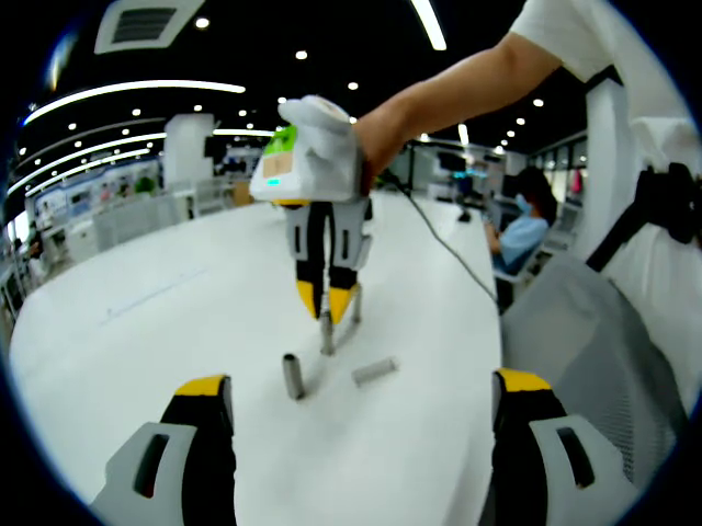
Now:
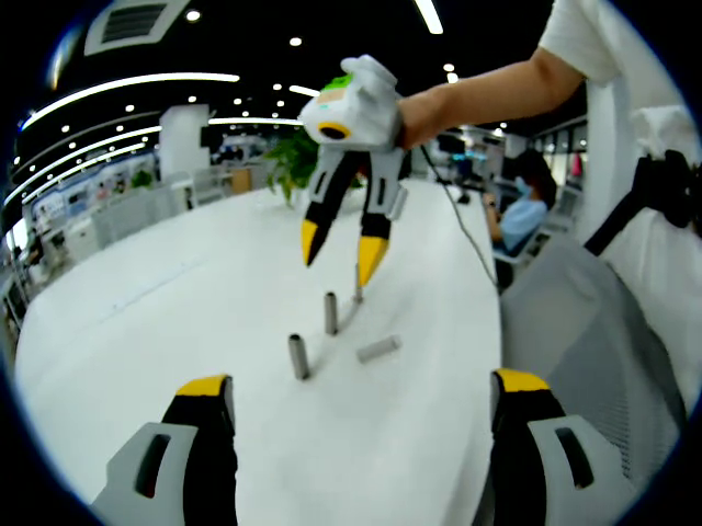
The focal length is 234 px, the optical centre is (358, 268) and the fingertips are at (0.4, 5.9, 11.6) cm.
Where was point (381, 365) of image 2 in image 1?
[378, 386]
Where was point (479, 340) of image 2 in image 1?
[479, 360]
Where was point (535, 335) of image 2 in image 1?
[536, 354]
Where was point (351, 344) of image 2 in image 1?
[347, 365]
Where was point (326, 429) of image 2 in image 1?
[321, 449]
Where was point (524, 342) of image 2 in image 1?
[526, 360]
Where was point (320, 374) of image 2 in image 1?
[316, 394]
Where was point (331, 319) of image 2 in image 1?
[327, 339]
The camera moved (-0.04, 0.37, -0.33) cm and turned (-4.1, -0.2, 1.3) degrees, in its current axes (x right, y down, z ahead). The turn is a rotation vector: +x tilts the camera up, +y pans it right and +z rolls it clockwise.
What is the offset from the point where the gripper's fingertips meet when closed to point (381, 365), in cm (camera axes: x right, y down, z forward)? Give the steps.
Match in image 1: (378, 386)
Lens distortion: small
Corrected for the turn = (378, 386) rotated by (4.1, 0.2, -1.3) degrees = (381, 365)
Parallax in x = 381 - 381 = 0 px, too small to triangulate
Depth by eye ≈ 23.9 cm
Right of the camera ≈ 2.6 cm
Down from the camera ≈ 10.5 cm
Offset = (right, down, depth) - fingertips = (2.6, 10.5, 23.9) - (0.4, 5.9, 11.6) = (2.2, 4.6, 12.3) cm
Would closing now pinch that exact spot? no
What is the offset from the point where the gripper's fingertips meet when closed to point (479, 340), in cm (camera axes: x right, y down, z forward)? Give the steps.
Match in image 1: (479, 360)
Lens distortion: too large to triangulate
Depth by eye ≈ 26.8 cm
Right of the camera ≈ 16.0 cm
Down from the camera ≈ 9.4 cm
Offset = (right, down, depth) - fingertips = (16.0, 9.4, 26.8) - (0.4, 5.9, 11.6) = (15.6, 3.5, 15.2) cm
Would closing now pinch that exact spot? no
